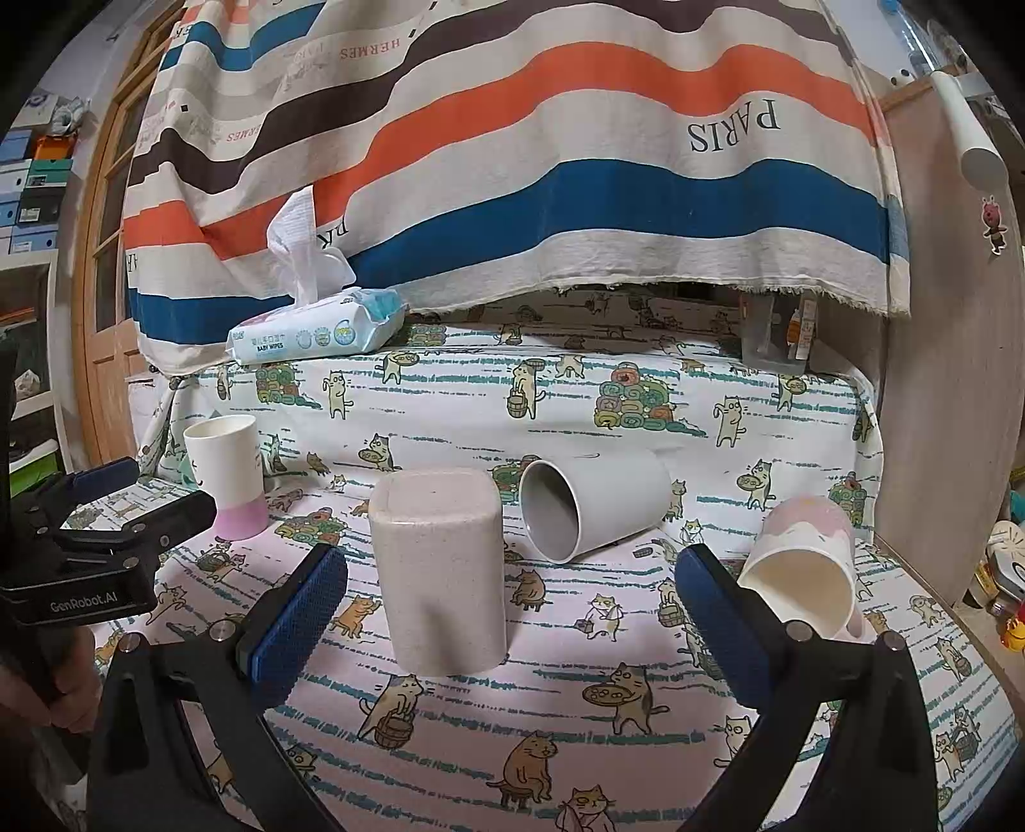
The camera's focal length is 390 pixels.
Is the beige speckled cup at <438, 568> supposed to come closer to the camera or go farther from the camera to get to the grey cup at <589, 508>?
farther

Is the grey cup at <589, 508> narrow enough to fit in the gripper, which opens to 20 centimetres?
Yes

